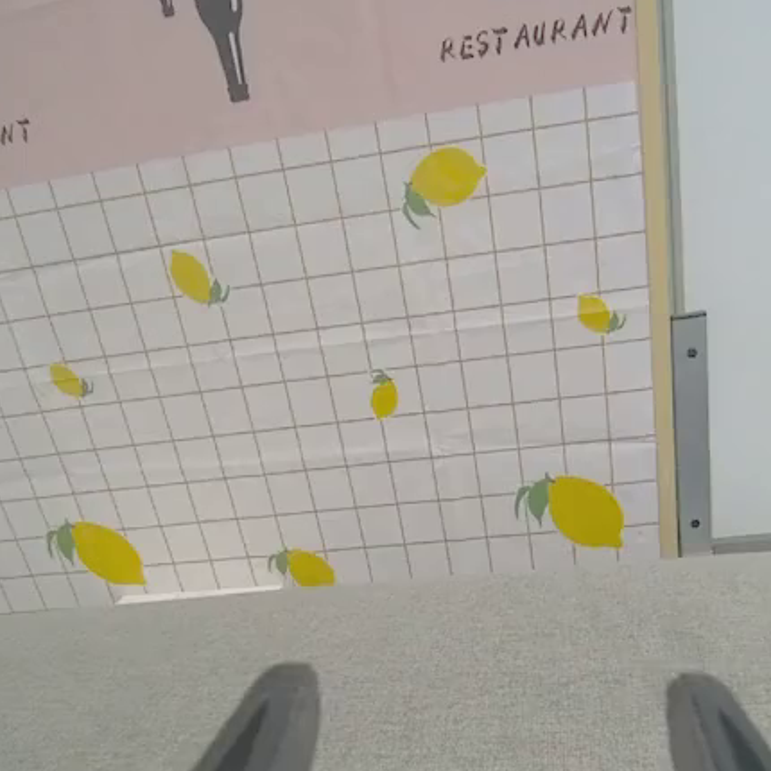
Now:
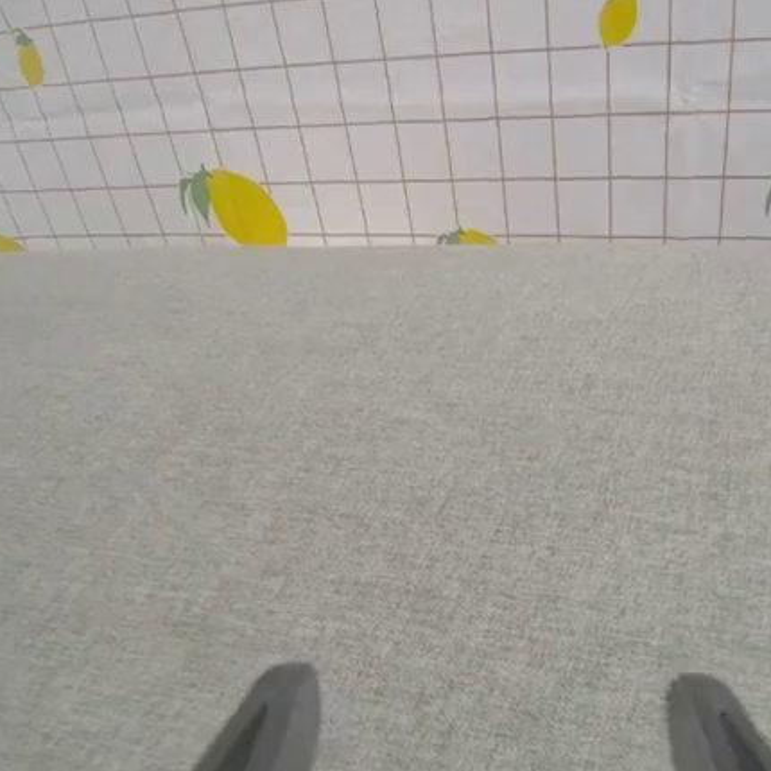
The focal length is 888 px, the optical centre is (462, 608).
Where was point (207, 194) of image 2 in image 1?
[71, 542]
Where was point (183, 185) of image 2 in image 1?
[50, 536]
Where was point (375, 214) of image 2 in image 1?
[215, 544]
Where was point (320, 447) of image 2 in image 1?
[189, 737]
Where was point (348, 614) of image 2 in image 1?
out of view
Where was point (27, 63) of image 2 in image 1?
out of view
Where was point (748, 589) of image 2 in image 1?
out of view
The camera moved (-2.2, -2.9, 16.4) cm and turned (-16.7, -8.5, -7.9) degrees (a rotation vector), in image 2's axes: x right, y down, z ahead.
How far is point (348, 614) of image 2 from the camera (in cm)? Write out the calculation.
Match in image 1: out of view, so can't triangulate
Estimated depth ≈ 17.3 cm
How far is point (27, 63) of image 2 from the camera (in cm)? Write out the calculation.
Match in image 1: out of view, so can't triangulate
Estimated depth ≈ 86.9 cm
